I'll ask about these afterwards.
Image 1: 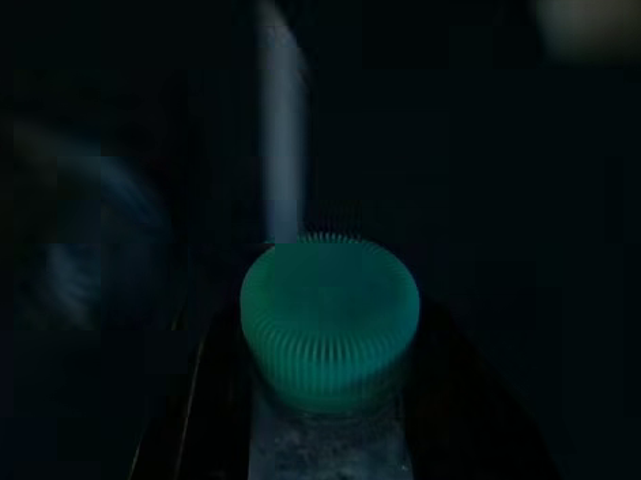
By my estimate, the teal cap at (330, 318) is 0.075 m from the camera.
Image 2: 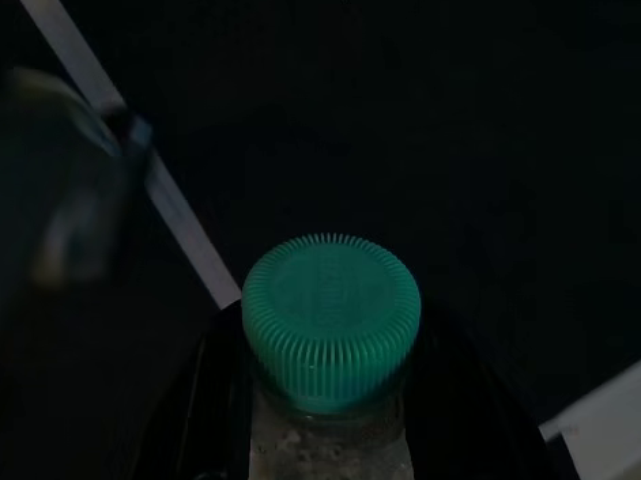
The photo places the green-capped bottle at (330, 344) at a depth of 0.080 m.
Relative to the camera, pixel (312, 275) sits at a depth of 0.090 m.
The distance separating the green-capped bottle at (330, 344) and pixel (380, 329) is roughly 0.008 m.
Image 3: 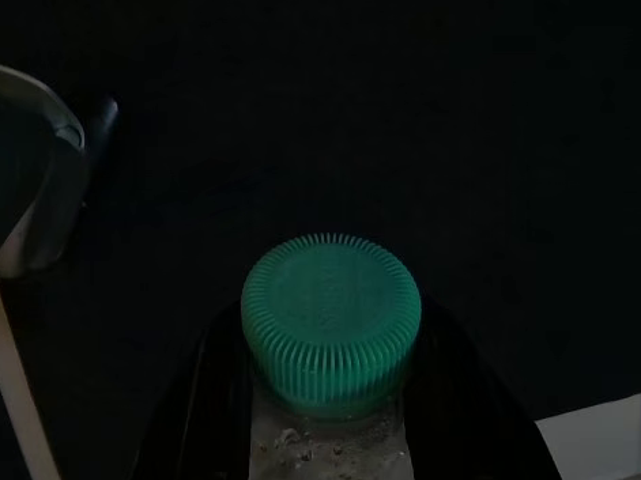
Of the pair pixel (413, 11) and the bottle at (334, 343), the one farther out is pixel (413, 11).
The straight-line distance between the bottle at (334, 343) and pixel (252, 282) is 0.019 m.
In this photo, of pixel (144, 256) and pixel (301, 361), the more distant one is pixel (144, 256).
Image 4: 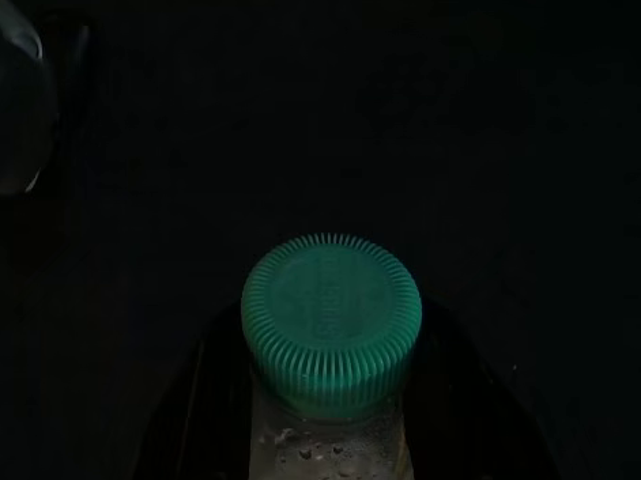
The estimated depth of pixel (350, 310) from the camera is 0.083 m.
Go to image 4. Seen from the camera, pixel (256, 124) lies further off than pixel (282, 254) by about 0.479 m.
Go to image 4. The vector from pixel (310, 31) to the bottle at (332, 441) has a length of 0.534 m.
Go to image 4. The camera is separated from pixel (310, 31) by 0.563 m.
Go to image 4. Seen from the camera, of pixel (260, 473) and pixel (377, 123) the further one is pixel (377, 123).
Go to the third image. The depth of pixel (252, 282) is 0.089 m.
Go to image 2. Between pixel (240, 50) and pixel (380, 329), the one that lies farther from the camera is pixel (240, 50).
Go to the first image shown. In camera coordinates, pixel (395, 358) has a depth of 0.075 m.
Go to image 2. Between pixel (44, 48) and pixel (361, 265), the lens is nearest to pixel (361, 265).
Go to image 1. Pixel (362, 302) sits 0.078 m from the camera.
